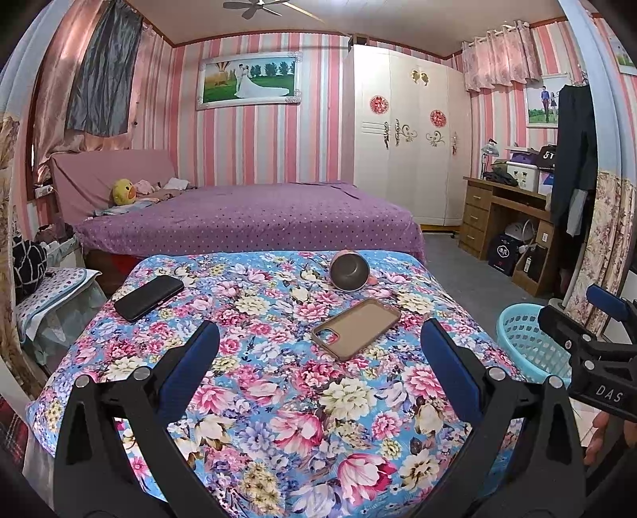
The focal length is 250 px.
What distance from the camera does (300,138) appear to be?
282.7cm

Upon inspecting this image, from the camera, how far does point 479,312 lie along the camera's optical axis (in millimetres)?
1206

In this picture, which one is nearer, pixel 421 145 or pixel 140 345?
pixel 140 345

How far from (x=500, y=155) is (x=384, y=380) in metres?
2.883

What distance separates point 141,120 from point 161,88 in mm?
688

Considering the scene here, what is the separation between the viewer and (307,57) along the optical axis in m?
2.418

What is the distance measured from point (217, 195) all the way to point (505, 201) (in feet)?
8.000

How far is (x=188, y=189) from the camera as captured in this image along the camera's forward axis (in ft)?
8.367

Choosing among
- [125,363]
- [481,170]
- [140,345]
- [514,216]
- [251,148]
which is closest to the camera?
[125,363]

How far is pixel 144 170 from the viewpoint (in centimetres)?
199.7

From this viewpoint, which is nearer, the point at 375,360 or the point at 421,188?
the point at 375,360

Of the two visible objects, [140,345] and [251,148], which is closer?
[140,345]

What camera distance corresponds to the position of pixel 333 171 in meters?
3.027

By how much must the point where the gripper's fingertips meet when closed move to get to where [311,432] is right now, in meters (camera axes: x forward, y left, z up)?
(0.074, 0.007, -0.148)

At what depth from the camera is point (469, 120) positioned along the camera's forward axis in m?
2.361

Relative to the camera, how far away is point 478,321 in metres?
1.127

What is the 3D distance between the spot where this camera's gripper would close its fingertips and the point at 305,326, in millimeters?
259

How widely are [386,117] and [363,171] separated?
67.3 centimetres

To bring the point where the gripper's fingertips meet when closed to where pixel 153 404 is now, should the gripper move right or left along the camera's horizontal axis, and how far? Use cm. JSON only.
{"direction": "left", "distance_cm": 5.1}

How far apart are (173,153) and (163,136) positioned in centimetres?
30.1

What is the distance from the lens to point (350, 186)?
7.800 ft

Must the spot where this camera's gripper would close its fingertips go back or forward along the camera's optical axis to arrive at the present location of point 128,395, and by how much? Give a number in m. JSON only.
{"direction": "back", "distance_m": 0.080}

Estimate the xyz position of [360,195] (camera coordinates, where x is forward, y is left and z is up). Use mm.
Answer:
(1826, -319, 447)

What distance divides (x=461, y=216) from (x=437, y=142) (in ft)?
3.219

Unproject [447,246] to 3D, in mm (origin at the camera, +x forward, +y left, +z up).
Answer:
(2302, -1334, 76)

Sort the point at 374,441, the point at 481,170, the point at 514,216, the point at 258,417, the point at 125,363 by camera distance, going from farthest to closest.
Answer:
the point at 481,170
the point at 514,216
the point at 125,363
the point at 258,417
the point at 374,441

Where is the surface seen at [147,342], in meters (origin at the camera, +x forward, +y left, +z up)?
(0.300, 0.269, -0.139)
